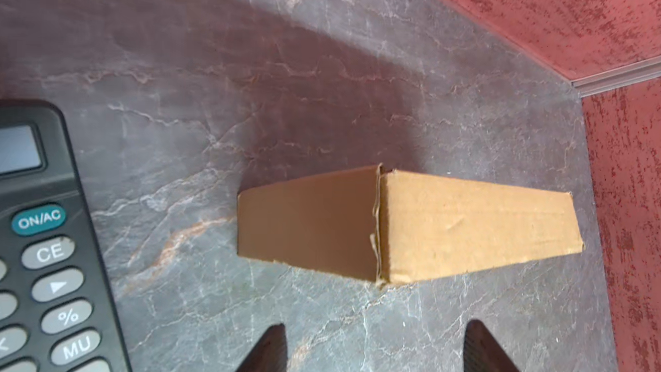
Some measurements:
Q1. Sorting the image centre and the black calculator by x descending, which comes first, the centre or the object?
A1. the centre

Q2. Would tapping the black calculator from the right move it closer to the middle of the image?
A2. no

